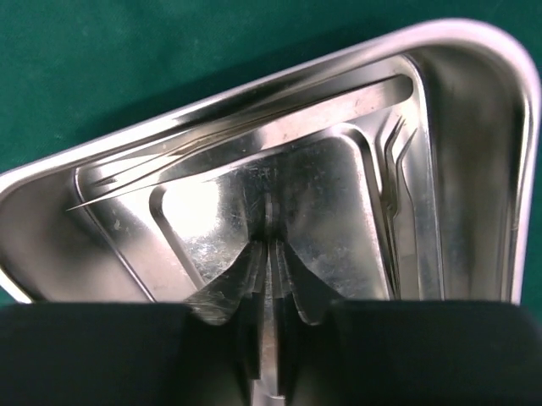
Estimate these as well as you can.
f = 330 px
The real-world distance between the spot at [318, 218] and the spot at [124, 268] is approximately 4 inches.
The distance from the camera to the spot at [80, 110] is 5 inches.
Measured point to point, the spot at [133, 103] and the spot at [165, 24] are 1 inch apart.
The camera sees the spot at [165, 24] at a depth of 4 inches.
Looking through the camera, the spot at [133, 103] is about 5 inches away.
Straight-line distance, the spot at [80, 110] to the spot at [409, 122]: 5 inches.
The depth of the spot at [318, 218] is 6 inches.
Seen from the camera, the spot at [409, 122] lies at a depth of 5 inches.
